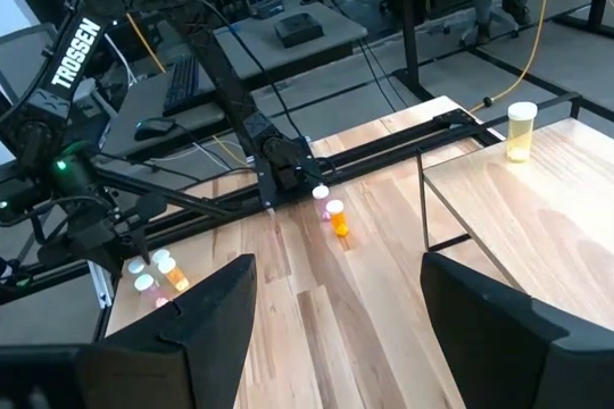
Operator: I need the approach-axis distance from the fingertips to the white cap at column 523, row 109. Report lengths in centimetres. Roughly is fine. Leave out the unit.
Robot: 30
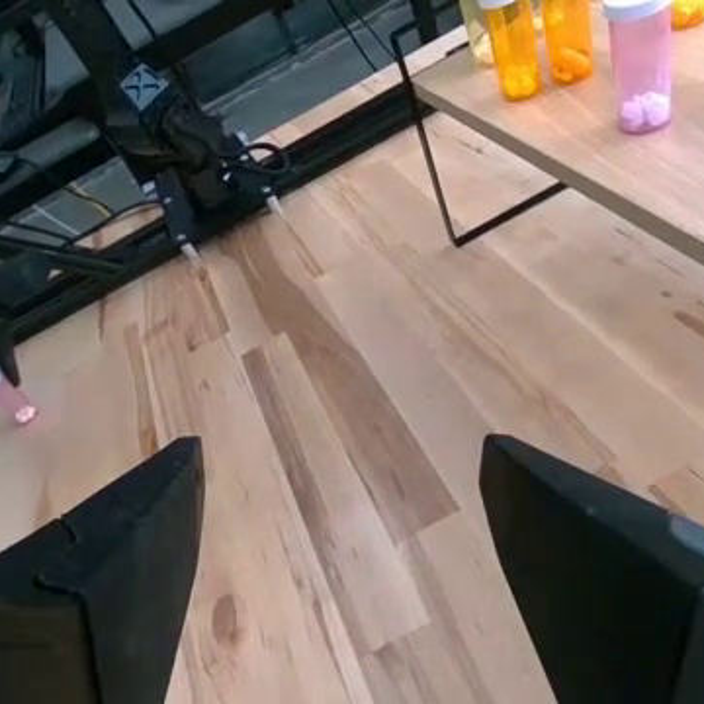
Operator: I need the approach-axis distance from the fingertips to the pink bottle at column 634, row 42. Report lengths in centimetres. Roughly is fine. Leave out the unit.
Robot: 20
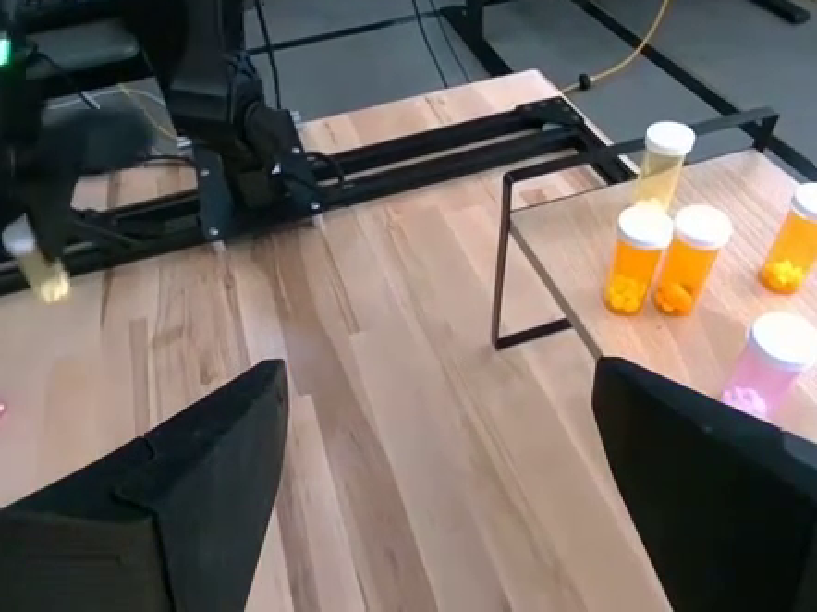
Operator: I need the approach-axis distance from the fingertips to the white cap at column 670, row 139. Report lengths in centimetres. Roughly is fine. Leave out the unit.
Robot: 26
